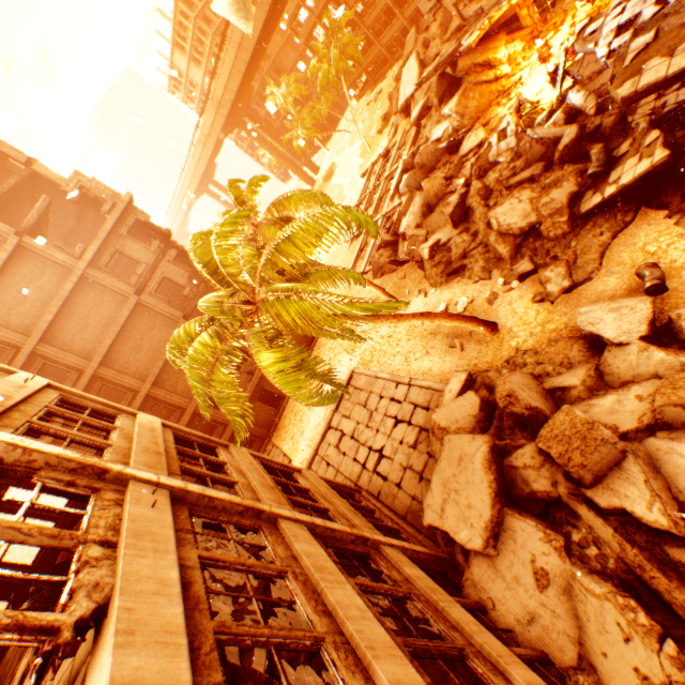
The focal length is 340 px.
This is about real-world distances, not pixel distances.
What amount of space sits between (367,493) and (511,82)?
23202 mm

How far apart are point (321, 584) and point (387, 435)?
10.2m

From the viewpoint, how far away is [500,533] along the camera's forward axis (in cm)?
825

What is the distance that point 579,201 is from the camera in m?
12.5

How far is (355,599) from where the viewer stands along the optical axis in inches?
214

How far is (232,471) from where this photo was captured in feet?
30.9

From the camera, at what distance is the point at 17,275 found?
18859 mm

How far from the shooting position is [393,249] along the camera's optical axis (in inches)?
926

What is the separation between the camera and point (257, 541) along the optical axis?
25.1ft

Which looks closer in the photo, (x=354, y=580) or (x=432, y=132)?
(x=354, y=580)

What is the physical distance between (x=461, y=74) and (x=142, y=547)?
27.5 meters

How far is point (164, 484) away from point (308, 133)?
58.0 m

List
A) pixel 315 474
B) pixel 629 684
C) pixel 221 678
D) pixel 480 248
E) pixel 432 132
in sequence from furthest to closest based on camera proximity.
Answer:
pixel 432 132
pixel 480 248
pixel 315 474
pixel 629 684
pixel 221 678

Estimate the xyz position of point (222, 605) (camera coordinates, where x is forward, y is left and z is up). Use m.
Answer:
(7.58, 2.66, -5.81)

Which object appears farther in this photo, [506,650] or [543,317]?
[543,317]

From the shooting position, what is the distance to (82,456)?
19.0 ft

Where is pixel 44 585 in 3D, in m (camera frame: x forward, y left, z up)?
(6.39, 5.56, -4.54)

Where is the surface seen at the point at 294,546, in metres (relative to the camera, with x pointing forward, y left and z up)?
(6.43, 0.89, -3.83)

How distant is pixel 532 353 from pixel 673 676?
808 cm

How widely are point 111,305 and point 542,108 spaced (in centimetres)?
2557

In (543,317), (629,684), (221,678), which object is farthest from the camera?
(543,317)

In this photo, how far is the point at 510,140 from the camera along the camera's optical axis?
16969 millimetres

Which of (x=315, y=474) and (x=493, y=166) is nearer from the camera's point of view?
(x=315, y=474)
